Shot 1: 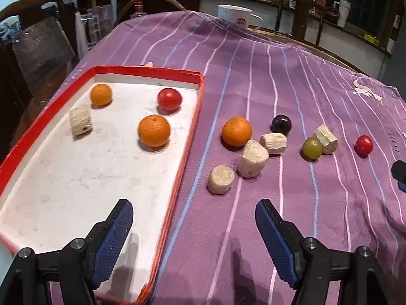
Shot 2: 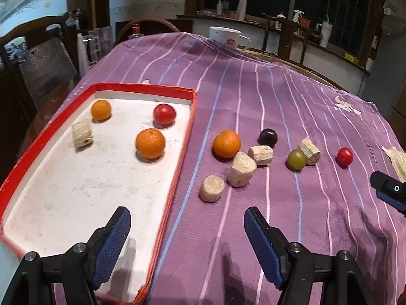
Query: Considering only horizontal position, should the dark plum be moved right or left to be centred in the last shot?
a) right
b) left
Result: b)
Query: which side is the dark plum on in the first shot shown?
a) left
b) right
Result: b)
